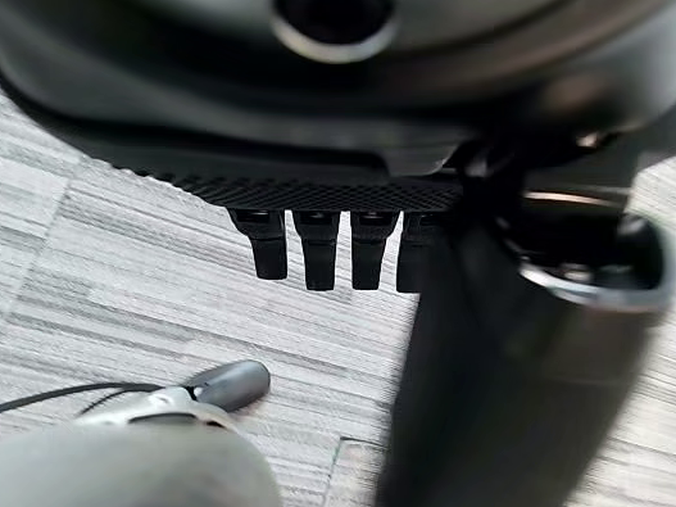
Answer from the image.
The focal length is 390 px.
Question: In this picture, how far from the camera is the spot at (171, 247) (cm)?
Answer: Roughly 60.3 centimetres

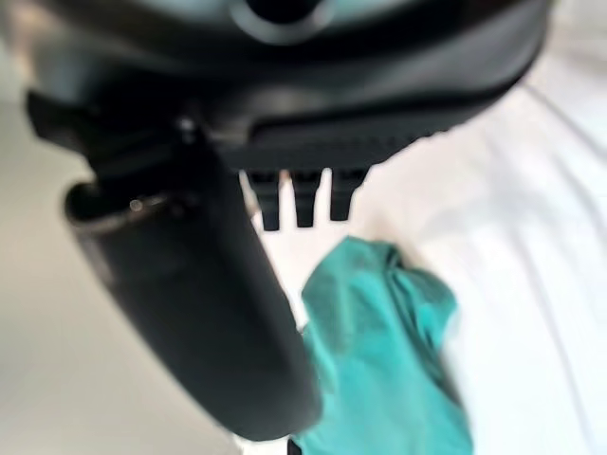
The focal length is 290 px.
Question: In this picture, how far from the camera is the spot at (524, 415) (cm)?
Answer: Roughly 22.1 centimetres

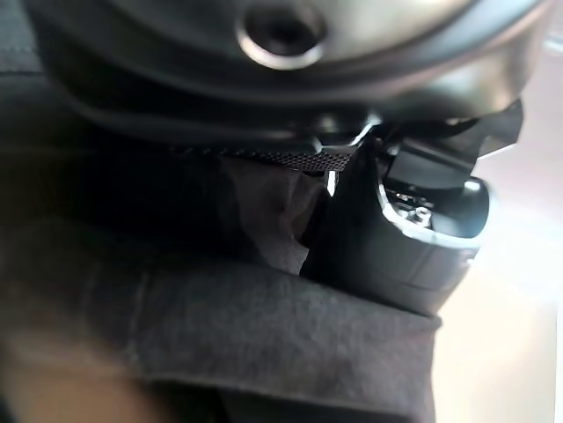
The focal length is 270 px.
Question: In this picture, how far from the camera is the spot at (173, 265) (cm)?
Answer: Roughly 6.5 centimetres

